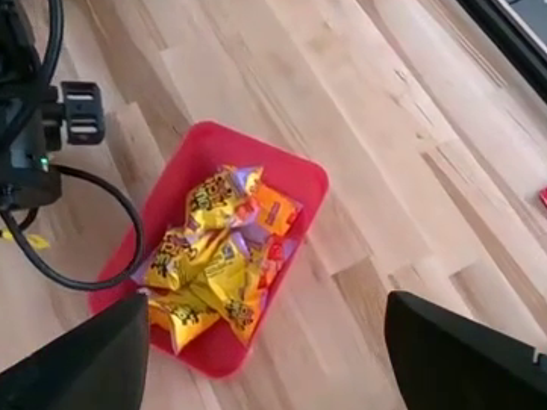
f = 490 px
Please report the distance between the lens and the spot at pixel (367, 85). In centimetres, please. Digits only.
51.6
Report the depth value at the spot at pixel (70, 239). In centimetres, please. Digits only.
43.6
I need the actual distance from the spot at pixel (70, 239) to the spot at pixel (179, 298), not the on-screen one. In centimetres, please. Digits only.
12.1
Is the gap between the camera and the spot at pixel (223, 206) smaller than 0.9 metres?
yes
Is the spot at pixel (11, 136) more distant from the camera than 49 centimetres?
no
